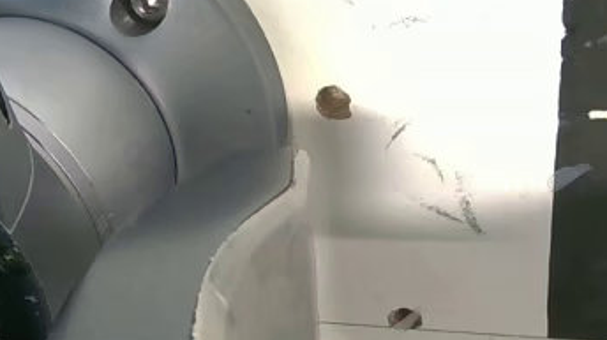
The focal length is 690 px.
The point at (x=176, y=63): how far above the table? Its height is 1.8 cm.
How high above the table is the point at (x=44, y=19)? Its height is 2.2 cm.
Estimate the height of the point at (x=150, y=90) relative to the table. Its height is 2.1 cm.
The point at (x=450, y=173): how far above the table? It's 0.0 cm up.
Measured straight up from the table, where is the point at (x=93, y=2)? It's 2.0 cm up.
